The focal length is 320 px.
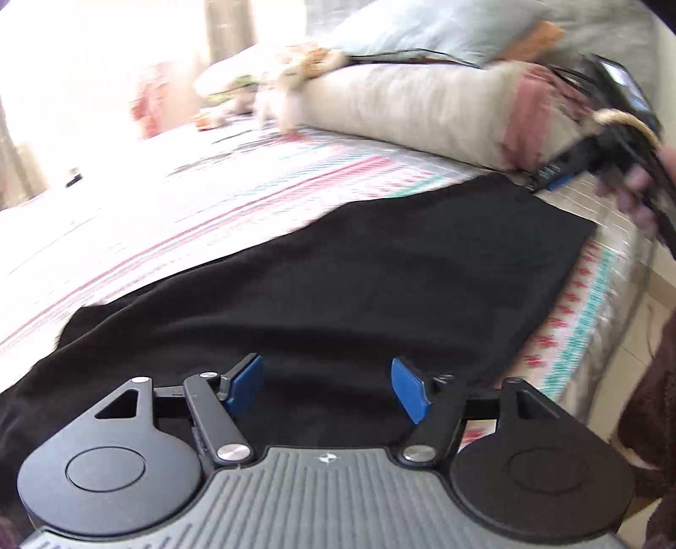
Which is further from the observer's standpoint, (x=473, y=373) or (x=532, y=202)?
(x=532, y=202)

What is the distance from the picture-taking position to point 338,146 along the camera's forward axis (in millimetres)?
643

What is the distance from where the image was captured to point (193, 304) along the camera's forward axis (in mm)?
274

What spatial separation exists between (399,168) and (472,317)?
360 millimetres

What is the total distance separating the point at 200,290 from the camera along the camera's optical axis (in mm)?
285

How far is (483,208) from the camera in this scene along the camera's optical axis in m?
0.375

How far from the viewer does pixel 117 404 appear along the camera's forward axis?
0.076m

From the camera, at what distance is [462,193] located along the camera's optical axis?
41.2 centimetres

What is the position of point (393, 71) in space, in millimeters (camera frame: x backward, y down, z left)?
(-543, -464, -139)

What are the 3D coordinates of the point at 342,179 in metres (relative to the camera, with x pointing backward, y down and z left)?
(-0.490, -0.179, -0.024)

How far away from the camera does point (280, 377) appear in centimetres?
21.5

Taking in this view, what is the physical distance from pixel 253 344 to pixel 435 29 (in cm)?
66.7

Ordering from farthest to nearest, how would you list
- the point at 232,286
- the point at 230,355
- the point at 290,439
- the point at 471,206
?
the point at 471,206, the point at 232,286, the point at 230,355, the point at 290,439

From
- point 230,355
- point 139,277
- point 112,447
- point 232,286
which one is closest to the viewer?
point 112,447

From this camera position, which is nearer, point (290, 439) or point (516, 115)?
point (290, 439)

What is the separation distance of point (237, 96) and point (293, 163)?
0.820 m

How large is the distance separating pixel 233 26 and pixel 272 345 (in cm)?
261.5

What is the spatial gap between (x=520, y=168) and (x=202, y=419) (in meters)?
0.625

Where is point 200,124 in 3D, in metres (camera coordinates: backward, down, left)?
(-1.080, -0.671, 0.518)

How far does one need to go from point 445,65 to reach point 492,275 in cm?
46.6

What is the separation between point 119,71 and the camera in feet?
4.992

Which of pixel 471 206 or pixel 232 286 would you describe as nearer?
pixel 232 286

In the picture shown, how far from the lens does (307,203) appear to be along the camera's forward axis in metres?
0.430
